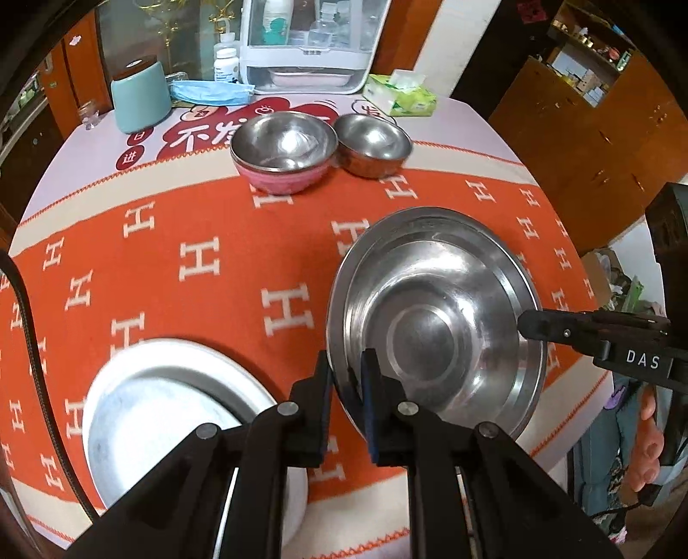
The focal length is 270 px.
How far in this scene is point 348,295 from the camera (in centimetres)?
12.0

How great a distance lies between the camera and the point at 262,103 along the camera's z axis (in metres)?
0.380

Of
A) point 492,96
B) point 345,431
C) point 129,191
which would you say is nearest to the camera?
point 345,431

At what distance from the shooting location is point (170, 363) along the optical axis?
0.187 meters

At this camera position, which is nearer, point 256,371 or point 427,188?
point 256,371

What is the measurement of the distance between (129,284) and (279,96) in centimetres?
42.3

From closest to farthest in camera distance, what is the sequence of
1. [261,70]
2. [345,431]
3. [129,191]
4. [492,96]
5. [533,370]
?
1. [533,370]
2. [345,431]
3. [129,191]
4. [261,70]
5. [492,96]

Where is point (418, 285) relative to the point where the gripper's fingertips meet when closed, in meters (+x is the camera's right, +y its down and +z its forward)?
(0.051, -0.039, 0.040)

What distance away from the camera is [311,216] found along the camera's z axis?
0.291 m

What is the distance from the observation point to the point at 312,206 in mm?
298

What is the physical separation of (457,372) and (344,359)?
0.100 m

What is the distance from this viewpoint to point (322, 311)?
0.251 meters

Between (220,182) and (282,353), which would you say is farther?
(220,182)

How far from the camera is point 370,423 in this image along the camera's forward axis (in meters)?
0.075

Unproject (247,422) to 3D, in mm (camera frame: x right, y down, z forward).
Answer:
(-75, 103, 182)

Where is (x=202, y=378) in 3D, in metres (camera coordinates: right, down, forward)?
(-0.116, 0.072, 0.189)

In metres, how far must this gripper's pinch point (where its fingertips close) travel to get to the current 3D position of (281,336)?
0.116

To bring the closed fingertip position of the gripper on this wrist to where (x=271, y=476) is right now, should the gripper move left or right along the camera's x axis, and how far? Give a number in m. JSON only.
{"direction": "left", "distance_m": 0.017}

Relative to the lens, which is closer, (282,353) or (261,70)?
(282,353)

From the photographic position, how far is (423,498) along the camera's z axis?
0.044m

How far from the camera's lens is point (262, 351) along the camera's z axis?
0.224 m

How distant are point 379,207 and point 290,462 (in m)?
0.303

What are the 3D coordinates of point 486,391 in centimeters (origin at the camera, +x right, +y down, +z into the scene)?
(10.0, 6.9, 15.5)

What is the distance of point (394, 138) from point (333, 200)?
131 millimetres

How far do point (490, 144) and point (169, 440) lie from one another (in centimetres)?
76.8

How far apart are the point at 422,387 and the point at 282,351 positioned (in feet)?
0.416

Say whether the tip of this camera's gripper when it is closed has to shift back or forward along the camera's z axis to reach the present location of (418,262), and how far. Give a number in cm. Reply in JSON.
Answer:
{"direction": "forward", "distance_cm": 3.5}
